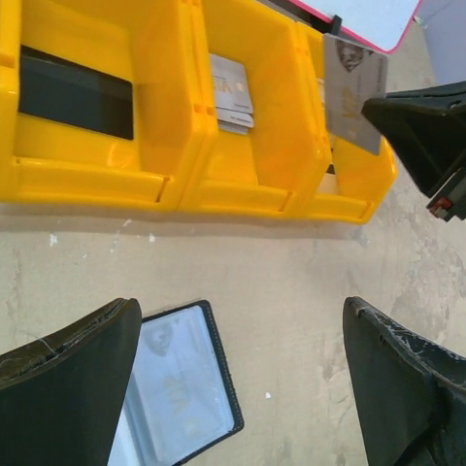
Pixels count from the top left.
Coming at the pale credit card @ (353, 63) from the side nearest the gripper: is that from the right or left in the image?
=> left
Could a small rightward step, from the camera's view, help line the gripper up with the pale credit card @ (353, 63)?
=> yes
